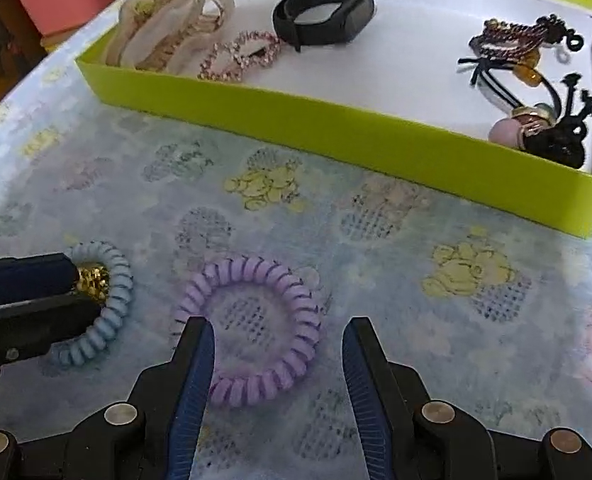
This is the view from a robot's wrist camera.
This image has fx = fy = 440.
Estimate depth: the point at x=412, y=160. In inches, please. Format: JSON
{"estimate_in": 6.1}

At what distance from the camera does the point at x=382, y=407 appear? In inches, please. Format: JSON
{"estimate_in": 3.3}

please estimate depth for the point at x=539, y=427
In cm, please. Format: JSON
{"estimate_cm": 10.9}

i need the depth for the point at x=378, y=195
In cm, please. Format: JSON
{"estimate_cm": 16.7}

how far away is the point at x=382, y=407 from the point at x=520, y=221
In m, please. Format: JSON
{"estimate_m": 0.102}

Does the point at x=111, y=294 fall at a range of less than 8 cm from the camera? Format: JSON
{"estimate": false}

